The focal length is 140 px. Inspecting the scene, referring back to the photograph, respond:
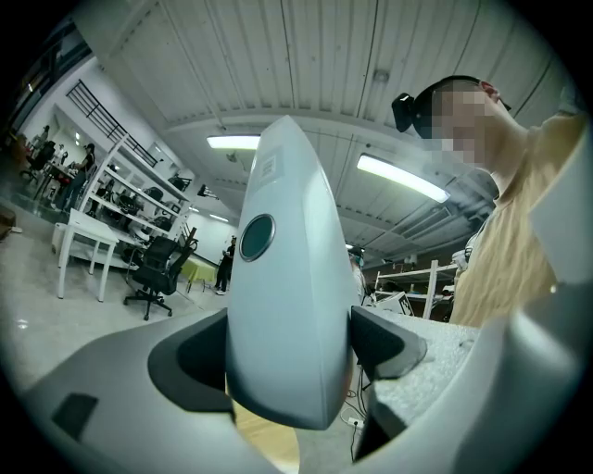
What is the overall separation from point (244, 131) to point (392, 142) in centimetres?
217.9

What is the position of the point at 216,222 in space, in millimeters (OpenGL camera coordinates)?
(-3368, 655, -5416)

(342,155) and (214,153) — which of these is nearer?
(342,155)

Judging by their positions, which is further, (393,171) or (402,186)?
(402,186)

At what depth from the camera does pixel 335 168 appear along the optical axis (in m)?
2.14

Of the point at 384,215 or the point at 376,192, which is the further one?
the point at 384,215

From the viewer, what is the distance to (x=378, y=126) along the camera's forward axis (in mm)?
1210

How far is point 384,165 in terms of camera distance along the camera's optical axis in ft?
4.50

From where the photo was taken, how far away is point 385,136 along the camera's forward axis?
119.5 centimetres

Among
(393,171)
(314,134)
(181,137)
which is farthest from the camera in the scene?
(181,137)

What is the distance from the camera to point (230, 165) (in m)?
2.84

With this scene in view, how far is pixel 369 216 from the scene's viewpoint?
308.6cm

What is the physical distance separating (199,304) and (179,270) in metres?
1.16

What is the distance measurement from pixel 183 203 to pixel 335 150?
353.0 centimetres

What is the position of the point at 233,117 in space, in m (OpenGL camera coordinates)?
(-0.843, 1.641, -1.447)

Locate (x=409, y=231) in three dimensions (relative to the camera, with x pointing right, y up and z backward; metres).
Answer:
(2.548, 0.142, -2.669)

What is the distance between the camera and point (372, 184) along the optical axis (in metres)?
2.17

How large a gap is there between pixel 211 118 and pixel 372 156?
7.502 feet

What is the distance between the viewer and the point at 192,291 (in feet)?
9.08

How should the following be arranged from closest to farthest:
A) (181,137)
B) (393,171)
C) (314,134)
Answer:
(393,171)
(314,134)
(181,137)

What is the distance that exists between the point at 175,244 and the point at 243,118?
2.18 m

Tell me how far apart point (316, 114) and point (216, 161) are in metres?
2.63

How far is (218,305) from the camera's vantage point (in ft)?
8.66
